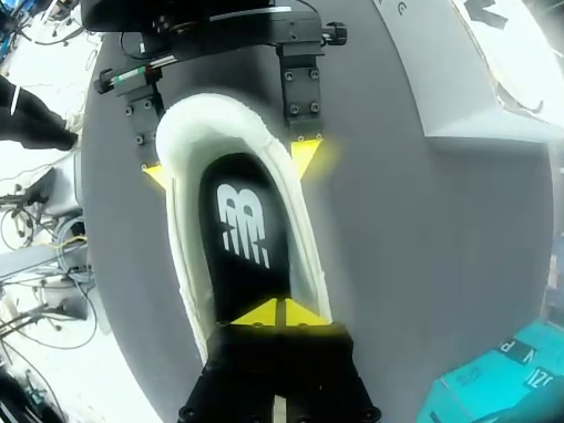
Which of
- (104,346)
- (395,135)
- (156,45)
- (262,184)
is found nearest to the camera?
(156,45)

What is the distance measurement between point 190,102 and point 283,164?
0.05m

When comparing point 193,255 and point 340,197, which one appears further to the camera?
point 340,197

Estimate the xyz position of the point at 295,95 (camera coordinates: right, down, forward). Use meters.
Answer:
(0.007, -0.065, 0.120)

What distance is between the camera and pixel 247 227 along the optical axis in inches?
5.96

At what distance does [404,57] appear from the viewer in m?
0.18

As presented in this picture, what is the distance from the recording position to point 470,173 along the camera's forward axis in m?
0.19

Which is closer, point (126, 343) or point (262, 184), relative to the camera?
point (262, 184)

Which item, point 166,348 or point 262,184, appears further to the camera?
point 166,348

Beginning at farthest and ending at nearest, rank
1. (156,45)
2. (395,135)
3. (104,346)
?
(104,346) > (395,135) > (156,45)

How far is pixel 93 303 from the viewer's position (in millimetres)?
646

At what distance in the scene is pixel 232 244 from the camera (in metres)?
0.15

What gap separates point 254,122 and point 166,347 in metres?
0.25

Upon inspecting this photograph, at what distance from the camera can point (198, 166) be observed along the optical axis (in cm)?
13.4

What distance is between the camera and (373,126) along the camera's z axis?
0.622 ft

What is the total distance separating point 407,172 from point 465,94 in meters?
0.09

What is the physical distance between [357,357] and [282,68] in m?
0.26

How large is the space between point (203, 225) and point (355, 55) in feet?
0.68

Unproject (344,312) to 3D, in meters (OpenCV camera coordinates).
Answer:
(0.058, 0.095, 0.199)

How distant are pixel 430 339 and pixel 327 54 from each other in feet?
1.07

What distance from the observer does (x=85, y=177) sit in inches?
7.64

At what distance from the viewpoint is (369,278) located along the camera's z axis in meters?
0.20

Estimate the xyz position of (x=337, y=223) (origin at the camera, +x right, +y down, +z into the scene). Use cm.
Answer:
(4.7, 1.0, 19.5)
